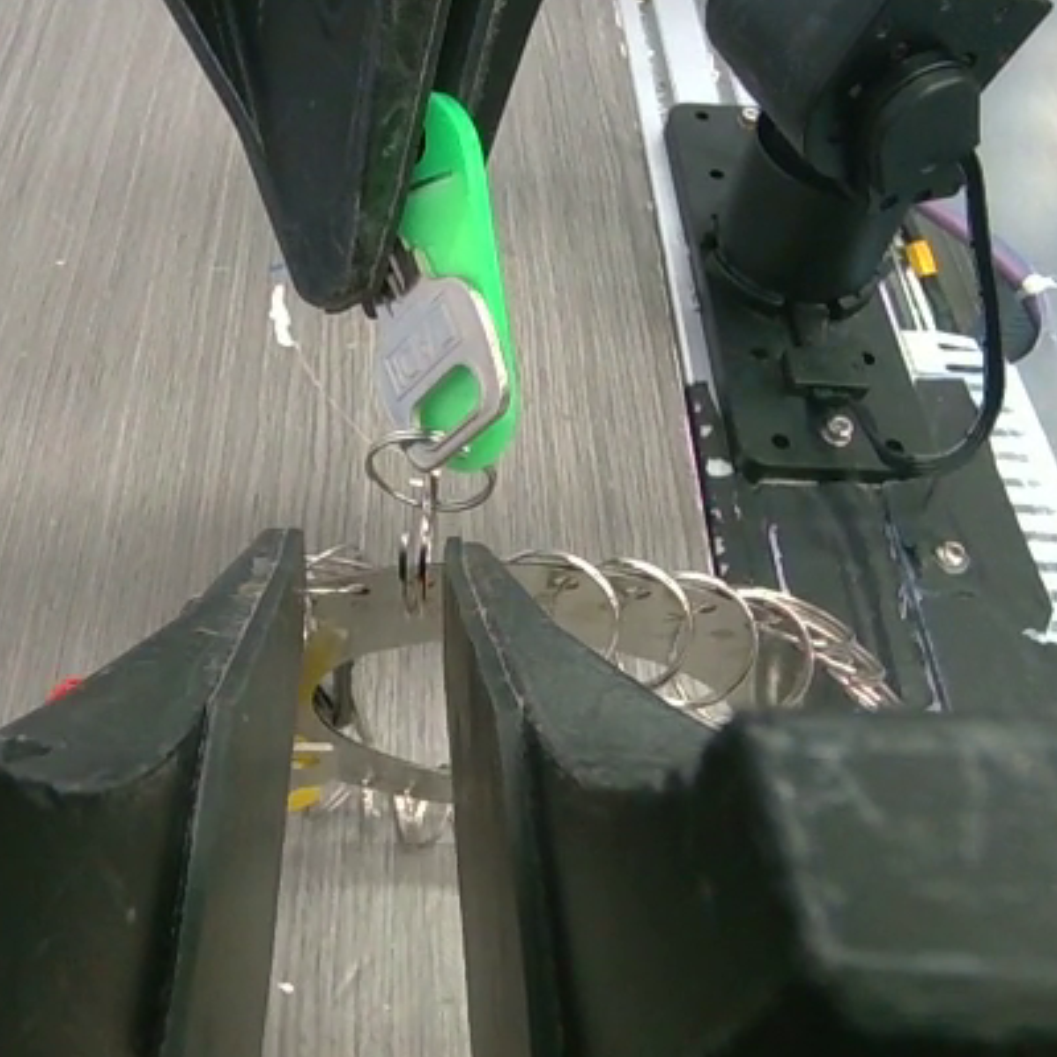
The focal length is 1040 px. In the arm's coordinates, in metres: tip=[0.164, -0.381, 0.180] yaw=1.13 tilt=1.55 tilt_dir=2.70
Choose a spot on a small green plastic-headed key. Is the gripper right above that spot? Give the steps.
Small green plastic-headed key: pixel (445, 336)
Going straight down, the gripper lands at: (371, 875)
Gap right in the picture ~ 0.010 m
Gap up in the picture ~ 0.010 m
Picture right, in the arm's axes = (cos(yaw), sin(yaw)) = (cos(1.13), sin(1.13)) = (0.427, 0.904)
Picture up, in the arm's axes = (-sin(yaw), cos(yaw)) = (-0.904, 0.427)
Move = gap right * picture right + gap up * picture up = 0.010 * (0.427, 0.904) + 0.010 * (-0.904, 0.427) = (-0.005, 0.013) m
Goal = tip + move = (0.164, -0.381) + (-0.005, 0.013) = (0.159, -0.368) m
Length of the move = sqrt((-0.005)**2 + 0.013**2) = 0.014 m
Lined up (within 0.02 m)? 0.014 < 0.02, so yes
